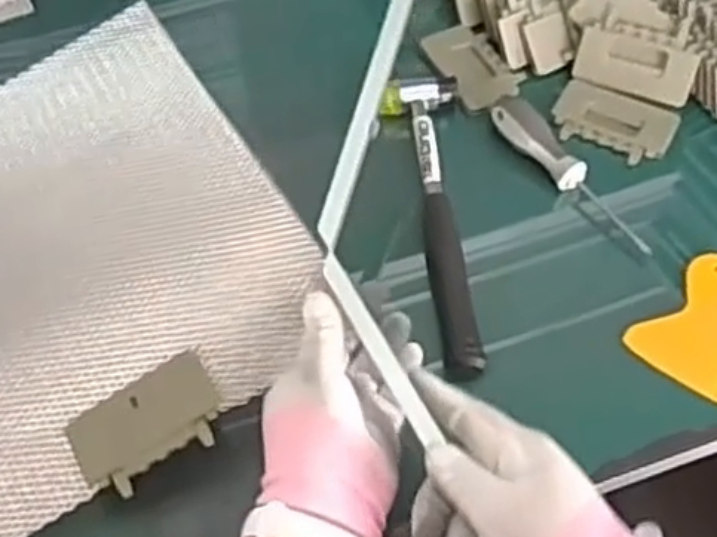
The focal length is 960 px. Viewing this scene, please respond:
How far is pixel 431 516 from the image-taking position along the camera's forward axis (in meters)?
0.493

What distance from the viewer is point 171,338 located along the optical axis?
562 millimetres

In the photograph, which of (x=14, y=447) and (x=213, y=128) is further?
(x=213, y=128)

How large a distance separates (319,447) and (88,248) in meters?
0.217

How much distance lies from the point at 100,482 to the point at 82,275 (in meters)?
0.135

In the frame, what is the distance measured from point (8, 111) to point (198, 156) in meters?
0.159

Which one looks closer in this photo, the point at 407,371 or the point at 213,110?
the point at 407,371

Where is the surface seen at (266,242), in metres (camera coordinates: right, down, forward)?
(-0.056, -0.016, 0.581)

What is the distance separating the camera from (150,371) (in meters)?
0.549

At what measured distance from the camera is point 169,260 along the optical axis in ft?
1.937

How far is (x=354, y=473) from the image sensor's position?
482 millimetres

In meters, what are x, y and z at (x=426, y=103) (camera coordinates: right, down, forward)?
(0.050, -0.121, 0.705)

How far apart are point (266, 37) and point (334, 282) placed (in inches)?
15.92

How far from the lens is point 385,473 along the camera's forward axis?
0.500 meters

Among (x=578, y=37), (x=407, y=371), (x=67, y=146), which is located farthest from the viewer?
(x=578, y=37)

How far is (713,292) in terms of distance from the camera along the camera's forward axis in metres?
0.621

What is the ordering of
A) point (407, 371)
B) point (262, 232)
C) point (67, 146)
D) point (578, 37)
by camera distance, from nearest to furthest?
point (407, 371) < point (262, 232) < point (67, 146) < point (578, 37)

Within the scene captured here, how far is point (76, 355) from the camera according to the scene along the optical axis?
0.561m

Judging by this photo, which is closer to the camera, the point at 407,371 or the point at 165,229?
the point at 407,371

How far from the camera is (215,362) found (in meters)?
0.547

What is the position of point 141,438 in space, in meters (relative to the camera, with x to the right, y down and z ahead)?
(-0.121, 0.095, 0.530)

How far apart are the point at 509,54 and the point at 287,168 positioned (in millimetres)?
274

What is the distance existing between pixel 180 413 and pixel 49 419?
7.8cm
